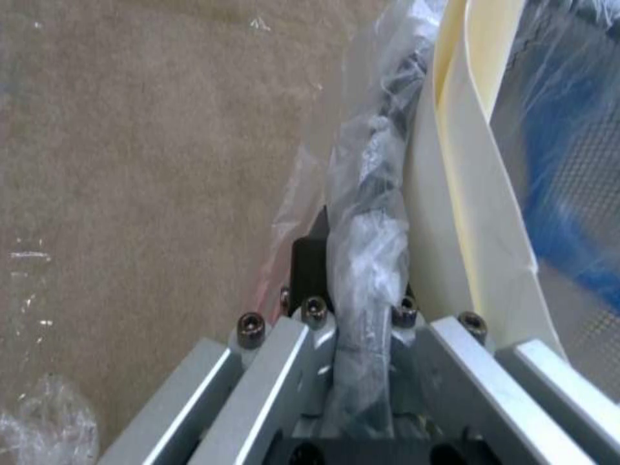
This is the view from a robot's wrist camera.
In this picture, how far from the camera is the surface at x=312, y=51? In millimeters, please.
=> 822 millimeters.
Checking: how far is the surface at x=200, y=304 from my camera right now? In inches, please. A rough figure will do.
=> I'd say 19 inches.
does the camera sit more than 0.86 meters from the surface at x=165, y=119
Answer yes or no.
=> no
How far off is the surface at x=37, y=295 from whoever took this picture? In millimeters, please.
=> It's about 400 millimeters away.
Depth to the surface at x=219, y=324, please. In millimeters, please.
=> Looks like 474 millimeters.
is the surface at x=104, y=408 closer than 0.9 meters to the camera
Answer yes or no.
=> yes
